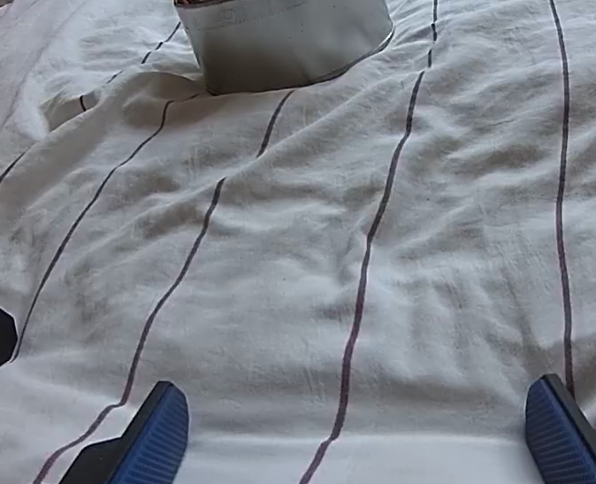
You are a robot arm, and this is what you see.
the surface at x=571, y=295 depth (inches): 4.6
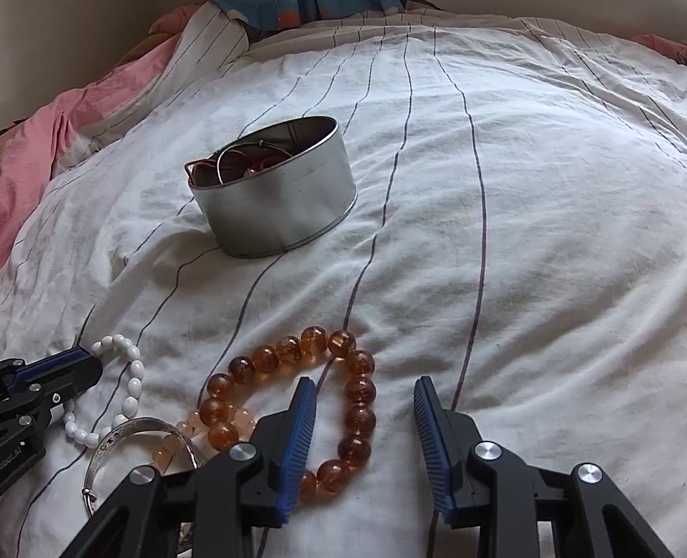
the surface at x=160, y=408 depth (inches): 5.1
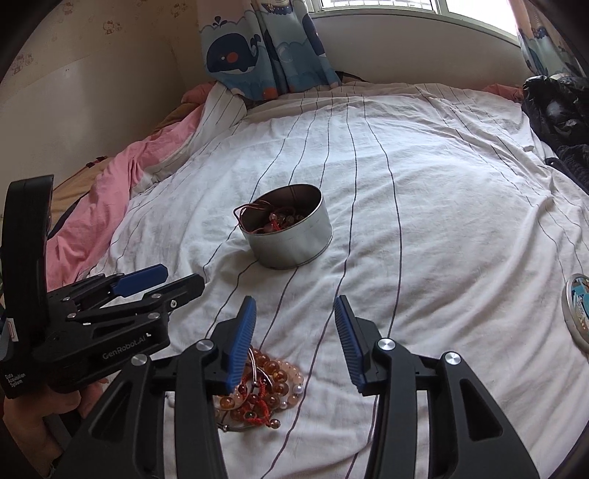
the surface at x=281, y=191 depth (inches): 11.1
